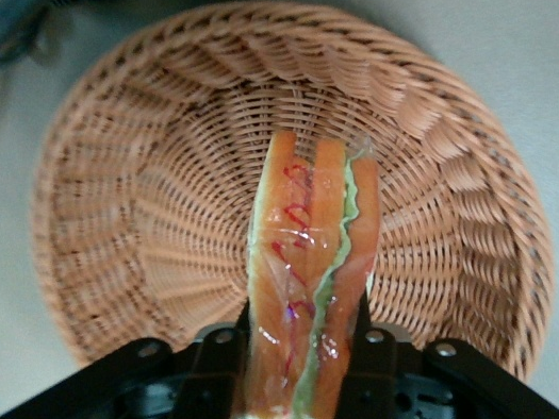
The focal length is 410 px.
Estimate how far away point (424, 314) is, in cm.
25.9
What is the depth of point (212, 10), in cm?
19.7
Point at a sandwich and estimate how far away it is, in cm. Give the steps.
Location: (308, 273)
Opposite edges: (248, 274), (363, 290)
Size in pixels = sqrt((363 - 248)**2 + (290 - 274)**2) = 116 px
Actual size ~ 3.6 cm
Distance from the camera = focal length * actual size / size in pixels = 410 * 3.6 / 116 = 12.7 cm
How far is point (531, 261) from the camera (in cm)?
19.7
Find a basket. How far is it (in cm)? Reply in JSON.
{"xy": [137, 231], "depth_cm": 28.2}
